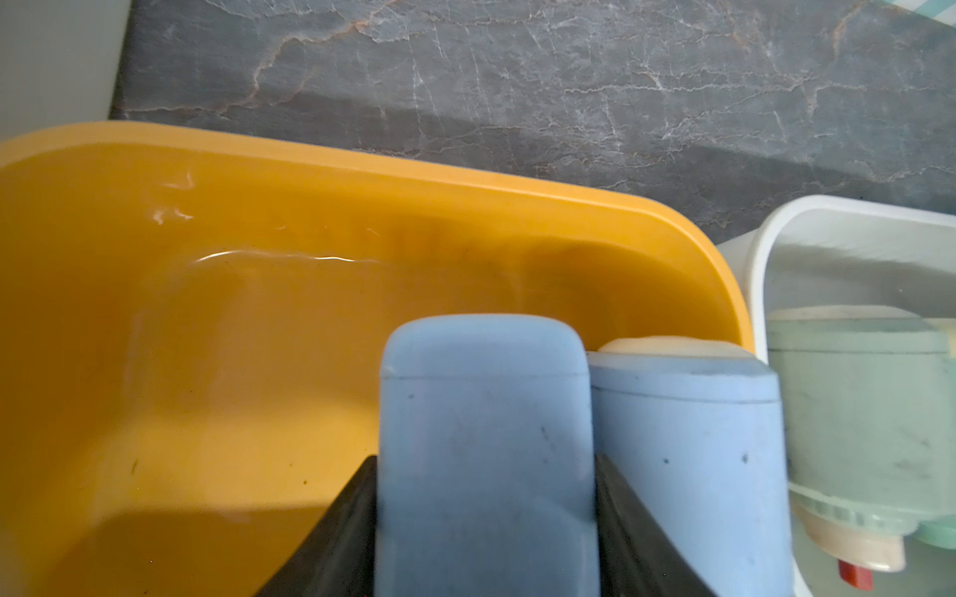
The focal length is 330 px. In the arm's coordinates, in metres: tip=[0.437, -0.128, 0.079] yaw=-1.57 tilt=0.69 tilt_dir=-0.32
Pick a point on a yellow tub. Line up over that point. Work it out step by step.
Yellow tub: pixel (217, 268)
Going straight down, the gripper lands at: (482, 478)
Error right in the picture ~ -0.098 m
Error up in the picture ~ 0.066 m
Picture right, in the arm's axes = (cos(yaw), sin(yaw)) = (cos(-1.57), sin(-1.57)) = (0.001, -1.000)
Picture up, in the arm's axes = (-sin(yaw), cos(yaw)) = (1.000, 0.001)
Move = error right * picture right + error up * picture up = -0.098 * (0.001, -1.000) + 0.066 * (1.000, 0.001) = (0.066, 0.098) m
Goal = tip + move = (0.437, -0.128) + (0.066, 0.098) = (0.503, -0.030) m
Length of the move = sqrt(0.066**2 + 0.098**2) = 0.118 m
Lined up already (within 0.02 m)? 0.118 >= 0.02, so no
